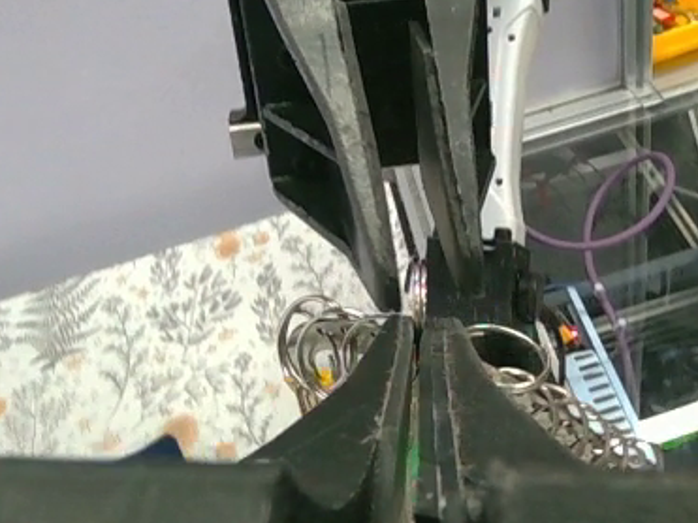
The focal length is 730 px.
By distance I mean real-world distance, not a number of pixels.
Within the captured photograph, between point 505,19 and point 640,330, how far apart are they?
287 millimetres

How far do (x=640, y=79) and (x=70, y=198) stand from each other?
65.7 cm

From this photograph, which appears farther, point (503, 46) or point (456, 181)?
point (503, 46)

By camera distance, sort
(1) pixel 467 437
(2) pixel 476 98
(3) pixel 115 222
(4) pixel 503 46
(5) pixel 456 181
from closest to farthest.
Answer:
(1) pixel 467 437 → (5) pixel 456 181 → (2) pixel 476 98 → (4) pixel 503 46 → (3) pixel 115 222

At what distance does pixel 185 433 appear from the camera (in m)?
0.675

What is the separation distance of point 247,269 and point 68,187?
224mm

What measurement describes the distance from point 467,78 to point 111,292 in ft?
2.384

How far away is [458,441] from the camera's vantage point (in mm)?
82

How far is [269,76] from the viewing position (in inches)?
7.84

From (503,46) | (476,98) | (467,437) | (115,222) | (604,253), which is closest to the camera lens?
(467,437)

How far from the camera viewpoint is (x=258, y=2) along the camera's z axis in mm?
190

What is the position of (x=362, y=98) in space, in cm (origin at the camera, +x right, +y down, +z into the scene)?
(0.3, -3.6, 16.0)

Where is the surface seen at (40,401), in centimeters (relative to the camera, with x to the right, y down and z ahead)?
(-29.8, 13.6, 75.1)

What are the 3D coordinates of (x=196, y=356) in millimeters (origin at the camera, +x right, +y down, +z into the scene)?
(-145, 91, 731)

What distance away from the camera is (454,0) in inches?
6.50

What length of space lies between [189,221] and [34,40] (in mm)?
260

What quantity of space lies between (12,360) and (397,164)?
0.702m

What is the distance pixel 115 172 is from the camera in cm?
82.9

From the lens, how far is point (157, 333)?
765 millimetres

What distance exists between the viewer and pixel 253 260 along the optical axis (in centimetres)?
79.7

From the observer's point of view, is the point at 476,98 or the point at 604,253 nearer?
the point at 476,98

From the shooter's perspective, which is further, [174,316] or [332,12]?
[174,316]

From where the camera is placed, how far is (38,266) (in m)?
0.908
